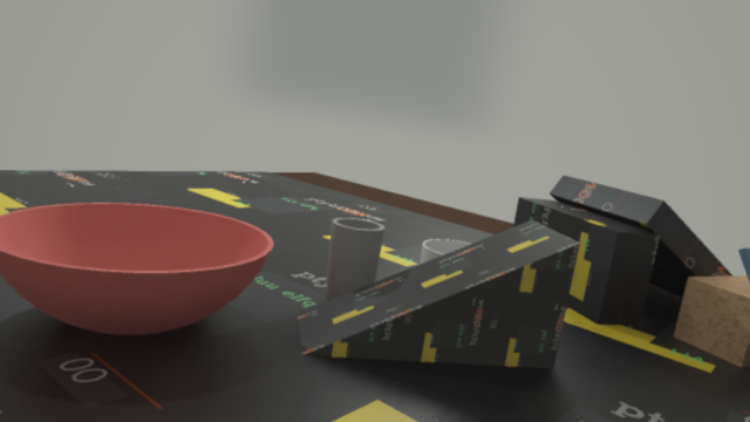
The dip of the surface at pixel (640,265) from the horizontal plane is 90°.
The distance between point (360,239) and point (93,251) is 17 cm.
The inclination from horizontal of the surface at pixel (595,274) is 90°.
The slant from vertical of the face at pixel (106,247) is 38°.
